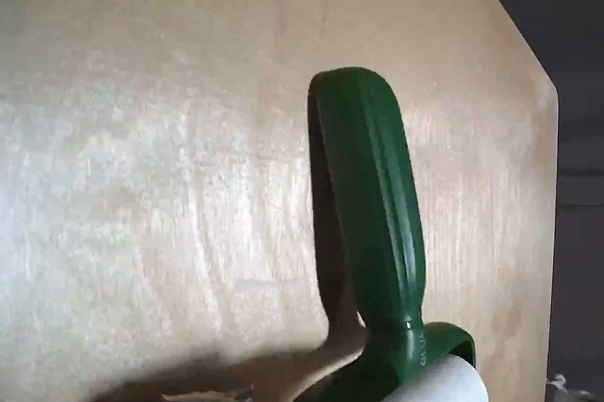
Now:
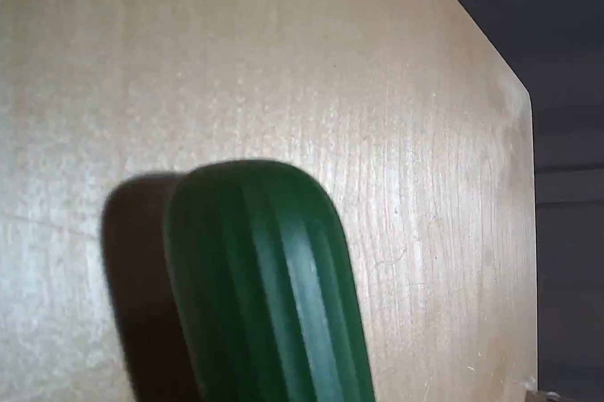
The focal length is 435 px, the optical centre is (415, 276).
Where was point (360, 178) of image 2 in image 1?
[426, 116]
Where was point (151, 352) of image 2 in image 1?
[317, 175]
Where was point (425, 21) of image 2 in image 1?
[475, 16]
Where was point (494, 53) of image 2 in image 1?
[527, 49]
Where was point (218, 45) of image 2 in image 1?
[359, 13]
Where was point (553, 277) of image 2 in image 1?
[572, 274]
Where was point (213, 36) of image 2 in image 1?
[357, 7]
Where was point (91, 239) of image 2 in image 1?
[299, 102]
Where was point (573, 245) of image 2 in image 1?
[592, 244]
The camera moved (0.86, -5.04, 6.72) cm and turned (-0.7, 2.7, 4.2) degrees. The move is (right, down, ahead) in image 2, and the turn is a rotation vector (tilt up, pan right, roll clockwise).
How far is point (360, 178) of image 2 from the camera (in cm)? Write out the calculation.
Match in image 1: (426, 116)
Lens distortion: small
With the camera's turn undone = (426, 116) rotated by (0.7, -2.7, -4.2) degrees = (394, 110)
Shift in y = 110 - 178 = -68 px
Pixels from centre = 110 - 276 = -166 px
Depth = (focal length × move down - pixels from centre × move ahead) / shift = (435 × (-5.04) - (-166) × 6.72) / (-68) = (-2192.4 - (-1115.52)) / (-68) = -1076.88 / (-68) = 15.8 cm
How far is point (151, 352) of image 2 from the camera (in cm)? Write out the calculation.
Match in image 1: (317, 175)
Lens distortion: too large to triangulate
Depth ≈ 8.4 cm
